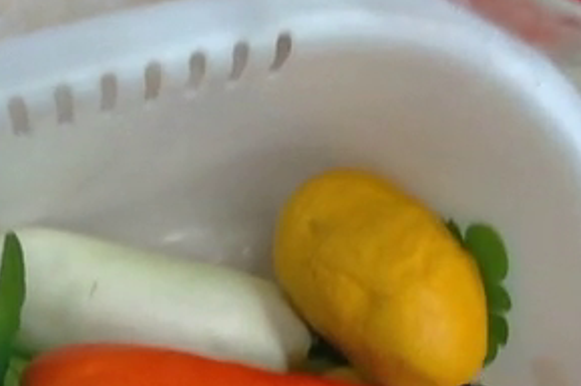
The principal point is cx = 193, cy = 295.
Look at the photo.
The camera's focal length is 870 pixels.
### pos of the yellow lemon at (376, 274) relative to cam, x right, y down, z forward, in inches
(2.3, -0.3, 10.8)

